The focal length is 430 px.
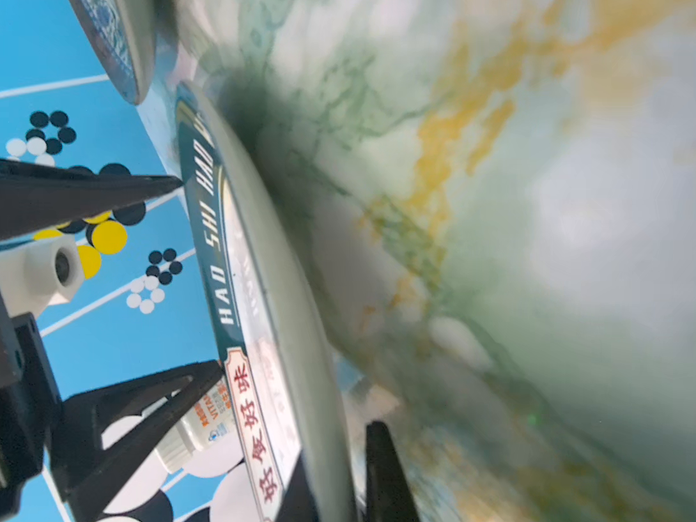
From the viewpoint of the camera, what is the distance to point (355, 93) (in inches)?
2.86

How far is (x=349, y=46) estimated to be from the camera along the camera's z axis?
6.8 cm

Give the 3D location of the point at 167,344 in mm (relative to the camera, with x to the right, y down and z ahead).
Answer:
(-168, 70, 403)

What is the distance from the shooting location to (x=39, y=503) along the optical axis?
371 millimetres

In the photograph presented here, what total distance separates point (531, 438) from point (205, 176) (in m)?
0.11

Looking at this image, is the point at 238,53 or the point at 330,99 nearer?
the point at 330,99

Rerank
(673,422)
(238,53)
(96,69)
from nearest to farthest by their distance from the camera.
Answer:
(673,422) < (238,53) < (96,69)

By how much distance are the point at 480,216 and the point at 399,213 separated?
19 millimetres

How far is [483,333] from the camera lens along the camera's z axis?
76 millimetres

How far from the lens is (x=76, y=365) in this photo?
370mm

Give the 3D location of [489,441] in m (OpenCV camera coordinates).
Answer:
(0.028, 0.033, 0.091)

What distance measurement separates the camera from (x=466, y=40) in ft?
0.17

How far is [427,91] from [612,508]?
0.213ft

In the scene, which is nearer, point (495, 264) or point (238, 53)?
point (495, 264)

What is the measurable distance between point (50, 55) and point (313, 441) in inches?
16.71

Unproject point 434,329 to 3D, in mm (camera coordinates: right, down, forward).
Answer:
(17, 12, 88)

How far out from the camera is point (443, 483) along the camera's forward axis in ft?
0.39

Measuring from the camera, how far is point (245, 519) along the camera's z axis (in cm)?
44.8

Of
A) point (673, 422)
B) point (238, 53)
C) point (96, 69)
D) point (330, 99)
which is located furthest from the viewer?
point (96, 69)

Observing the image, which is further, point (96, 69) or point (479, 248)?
point (96, 69)

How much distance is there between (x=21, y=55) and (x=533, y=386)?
44.9cm

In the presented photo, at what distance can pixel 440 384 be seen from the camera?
9.7 cm
